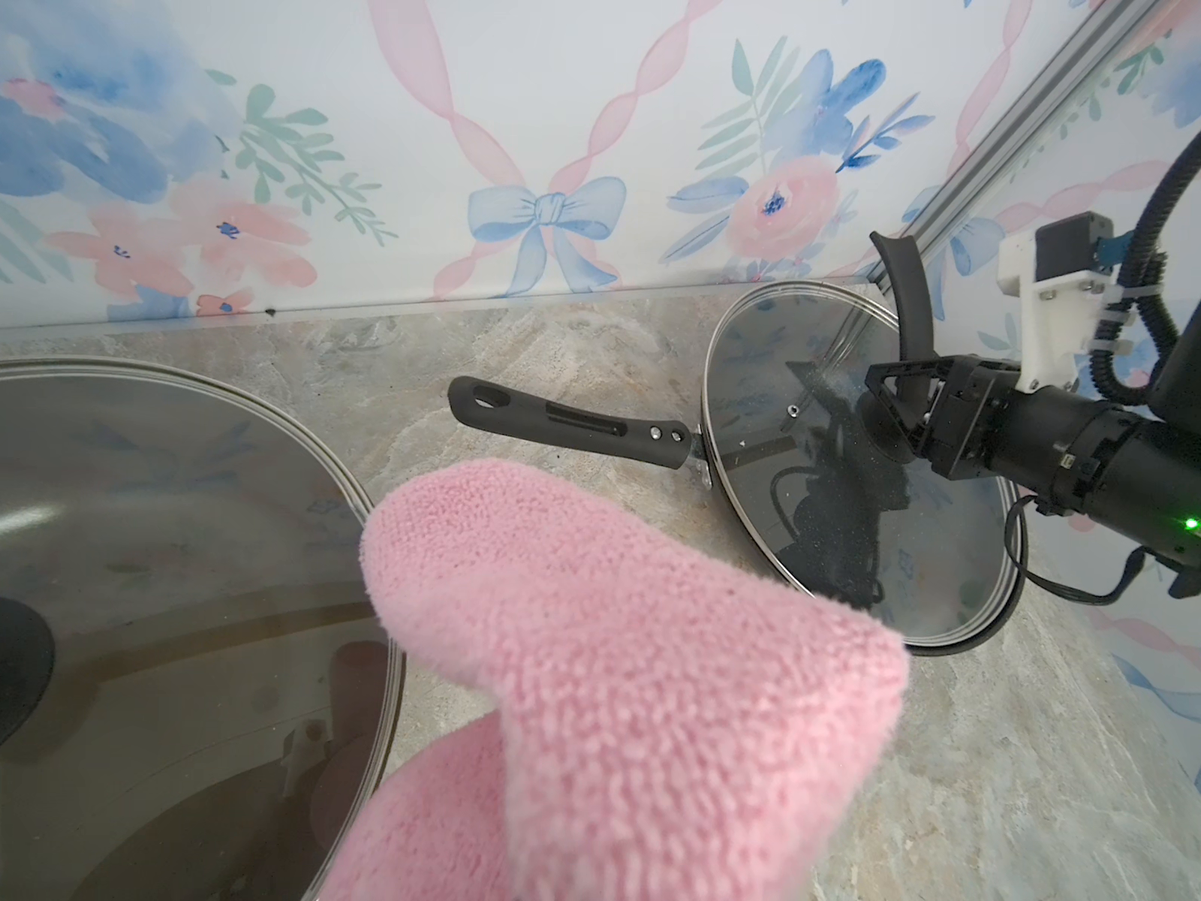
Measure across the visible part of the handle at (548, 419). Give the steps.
Physical span: about 16.5 cm
Edge pixels: (448, 397), (690, 450)
Apparent span = sqrt((690 - 448)^2 + (450 - 397)^2) = 248 px
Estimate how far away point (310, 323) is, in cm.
41.4
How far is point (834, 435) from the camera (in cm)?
41.4
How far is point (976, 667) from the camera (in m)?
0.46
